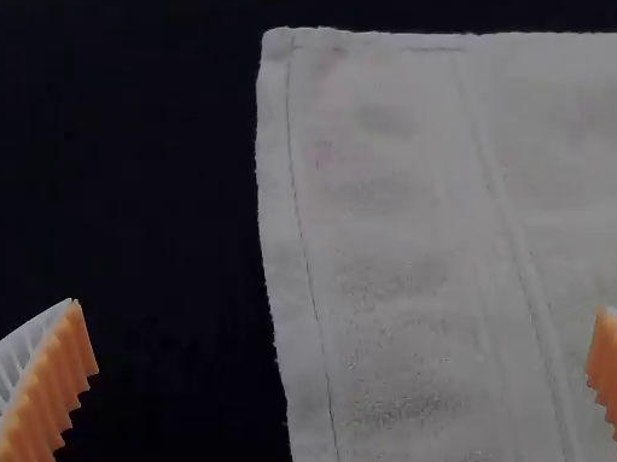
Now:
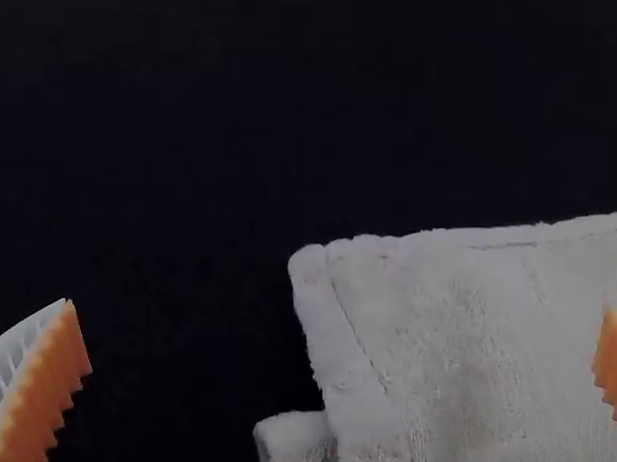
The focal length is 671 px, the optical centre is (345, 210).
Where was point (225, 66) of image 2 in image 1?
[143, 132]
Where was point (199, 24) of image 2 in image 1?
[116, 68]
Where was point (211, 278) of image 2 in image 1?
[138, 424]
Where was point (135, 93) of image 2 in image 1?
[46, 171]
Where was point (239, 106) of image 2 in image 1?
[159, 193]
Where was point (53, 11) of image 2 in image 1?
out of view
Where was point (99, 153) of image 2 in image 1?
[12, 257]
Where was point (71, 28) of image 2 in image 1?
out of view
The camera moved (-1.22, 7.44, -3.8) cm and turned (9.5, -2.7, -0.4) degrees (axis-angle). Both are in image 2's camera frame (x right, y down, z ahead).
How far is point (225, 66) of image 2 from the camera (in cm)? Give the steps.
In image 1: (143, 132)
Lens distortion: too large to triangulate
Estimated depth ≈ 28.6 cm
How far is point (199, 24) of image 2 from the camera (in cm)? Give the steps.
In image 1: (116, 68)
Lens distortion: too large to triangulate
Estimated depth ≈ 30.7 cm
